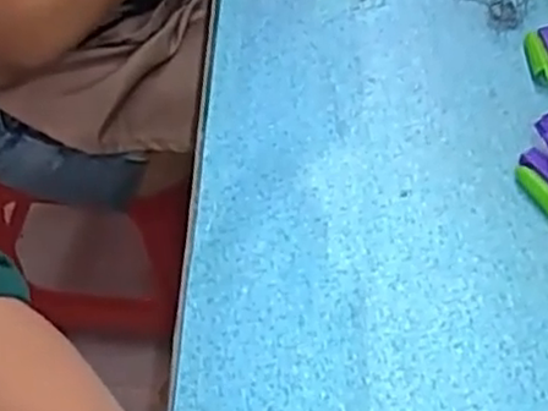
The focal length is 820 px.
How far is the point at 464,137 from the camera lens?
495mm

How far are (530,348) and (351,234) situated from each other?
0.360ft

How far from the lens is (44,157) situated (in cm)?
78.6

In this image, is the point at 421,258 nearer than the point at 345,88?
Yes

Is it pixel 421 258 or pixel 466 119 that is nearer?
pixel 421 258

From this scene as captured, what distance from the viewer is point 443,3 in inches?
22.10

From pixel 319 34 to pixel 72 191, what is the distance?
39.1 centimetres

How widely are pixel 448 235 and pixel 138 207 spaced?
55.8 cm

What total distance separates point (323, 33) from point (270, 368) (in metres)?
0.247

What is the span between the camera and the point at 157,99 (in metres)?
0.739

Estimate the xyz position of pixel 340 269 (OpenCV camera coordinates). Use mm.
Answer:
(36, 35, 448)

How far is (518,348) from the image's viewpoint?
416 mm

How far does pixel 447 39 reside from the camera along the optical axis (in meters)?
0.546

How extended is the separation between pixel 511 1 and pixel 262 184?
222 millimetres

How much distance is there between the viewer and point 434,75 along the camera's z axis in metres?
0.526

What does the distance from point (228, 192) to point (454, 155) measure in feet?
0.445

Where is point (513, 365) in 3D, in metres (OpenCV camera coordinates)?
(0.118, 0.079, 0.411)

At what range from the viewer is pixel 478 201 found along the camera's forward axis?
469 mm

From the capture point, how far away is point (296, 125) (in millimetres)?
511

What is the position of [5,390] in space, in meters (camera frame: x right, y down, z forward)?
(-0.107, 0.074, 0.327)
